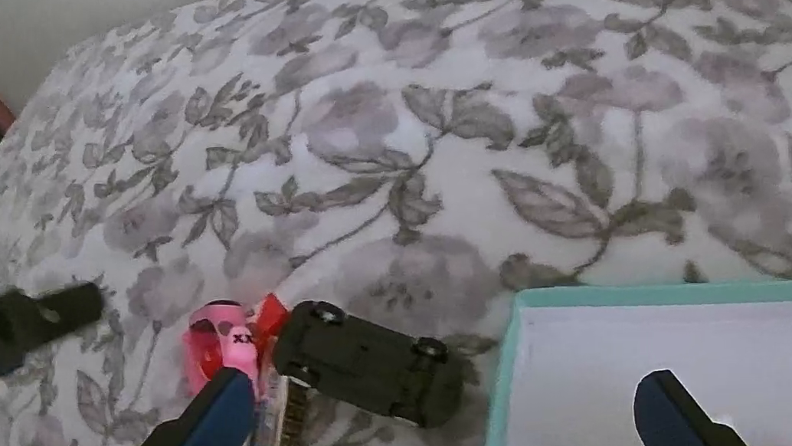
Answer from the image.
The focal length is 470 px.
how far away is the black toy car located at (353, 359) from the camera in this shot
~176 mm
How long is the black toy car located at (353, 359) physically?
~76 mm
